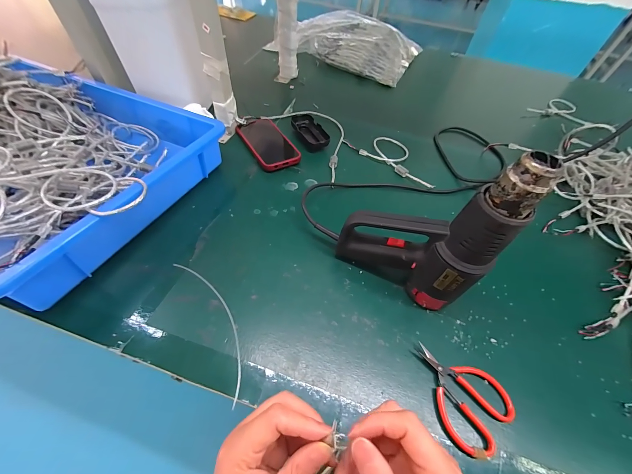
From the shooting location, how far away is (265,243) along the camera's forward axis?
41.9 cm

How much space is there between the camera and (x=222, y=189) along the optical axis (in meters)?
0.48

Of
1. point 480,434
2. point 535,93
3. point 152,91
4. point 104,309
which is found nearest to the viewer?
point 480,434

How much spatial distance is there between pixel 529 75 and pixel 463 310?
1.37m

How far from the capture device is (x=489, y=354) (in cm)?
34.5

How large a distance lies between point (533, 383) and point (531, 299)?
126mm

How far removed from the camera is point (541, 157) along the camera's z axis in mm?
223

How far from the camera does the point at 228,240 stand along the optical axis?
413mm

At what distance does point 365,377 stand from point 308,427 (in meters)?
0.15

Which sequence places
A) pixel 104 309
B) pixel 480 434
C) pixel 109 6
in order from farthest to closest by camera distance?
pixel 109 6, pixel 104 309, pixel 480 434

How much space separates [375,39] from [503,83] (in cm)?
87.6

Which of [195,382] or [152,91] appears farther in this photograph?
[152,91]

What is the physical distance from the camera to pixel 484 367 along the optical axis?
33.5 centimetres

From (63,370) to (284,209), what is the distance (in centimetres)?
172.5

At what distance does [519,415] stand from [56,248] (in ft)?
1.77

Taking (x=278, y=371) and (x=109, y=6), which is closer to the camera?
(x=278, y=371)

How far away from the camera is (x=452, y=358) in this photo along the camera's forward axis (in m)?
0.34

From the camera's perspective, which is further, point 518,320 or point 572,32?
point 572,32

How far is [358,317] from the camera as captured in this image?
36.1 cm

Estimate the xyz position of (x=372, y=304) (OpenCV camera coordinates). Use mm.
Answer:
(79, 94, 374)

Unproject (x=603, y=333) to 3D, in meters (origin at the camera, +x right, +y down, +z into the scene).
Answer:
(0.393, 0.132, 0.365)

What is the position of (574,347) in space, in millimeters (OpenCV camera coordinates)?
(347, 148, 358)

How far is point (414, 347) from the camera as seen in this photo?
0.34 m
